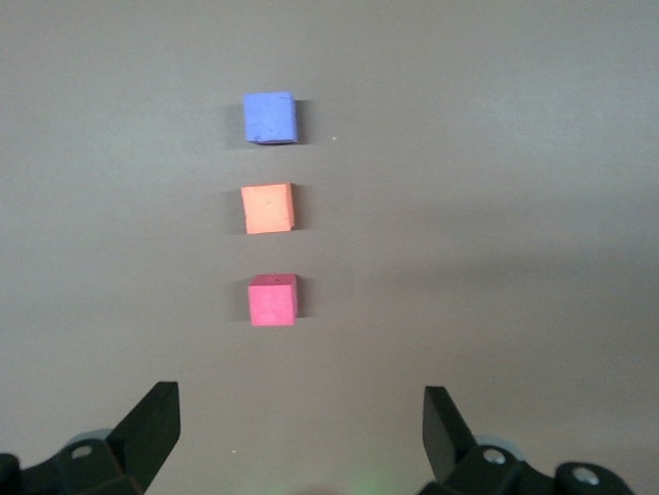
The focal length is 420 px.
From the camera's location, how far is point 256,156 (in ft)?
1.965

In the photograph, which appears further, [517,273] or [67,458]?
[517,273]

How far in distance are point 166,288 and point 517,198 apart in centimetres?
54.5

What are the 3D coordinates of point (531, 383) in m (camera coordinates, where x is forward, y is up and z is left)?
(0.656, -0.217, -0.323)

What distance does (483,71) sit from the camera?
0.572 m

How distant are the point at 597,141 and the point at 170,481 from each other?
0.863m

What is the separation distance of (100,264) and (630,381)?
0.852 m

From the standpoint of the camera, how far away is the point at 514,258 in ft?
2.034

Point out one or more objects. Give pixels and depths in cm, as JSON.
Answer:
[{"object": "purple-blue cube", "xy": [270, 120], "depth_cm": 53.2}, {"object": "orange block", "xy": [268, 209], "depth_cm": 55.4}, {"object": "pinkish-red cube", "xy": [273, 300], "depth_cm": 57.7}]

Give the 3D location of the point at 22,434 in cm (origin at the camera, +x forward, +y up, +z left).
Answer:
(68.4, -31.4, 51.5)

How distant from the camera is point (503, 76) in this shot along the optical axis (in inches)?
22.58

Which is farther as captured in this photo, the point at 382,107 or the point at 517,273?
the point at 517,273

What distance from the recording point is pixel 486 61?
0.570 m

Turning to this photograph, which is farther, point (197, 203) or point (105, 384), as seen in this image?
point (105, 384)

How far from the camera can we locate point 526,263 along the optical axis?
2.038 ft

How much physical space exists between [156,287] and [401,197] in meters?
0.396

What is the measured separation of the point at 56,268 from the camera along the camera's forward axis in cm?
63.2

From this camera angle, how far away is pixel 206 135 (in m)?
0.594
